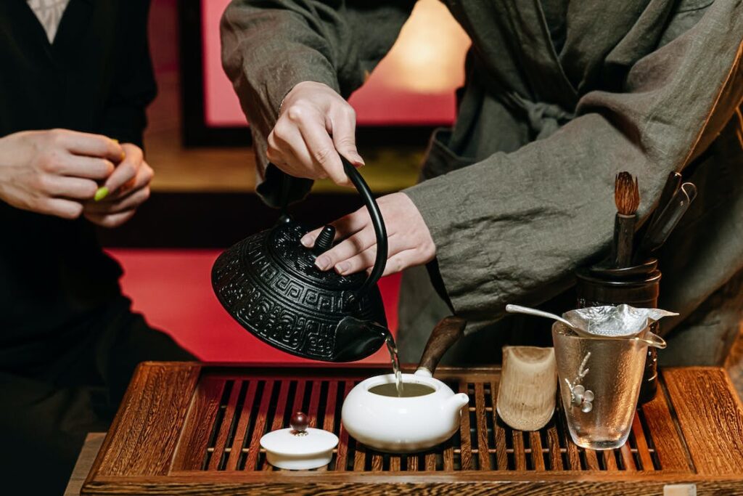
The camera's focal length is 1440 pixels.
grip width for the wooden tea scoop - 0.06 m
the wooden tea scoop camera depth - 1.37 m
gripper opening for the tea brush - 0.02 m
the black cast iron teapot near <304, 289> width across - 0.16 m
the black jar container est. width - 0.08 m
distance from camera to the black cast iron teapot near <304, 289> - 1.31 m
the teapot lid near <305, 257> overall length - 0.10 m
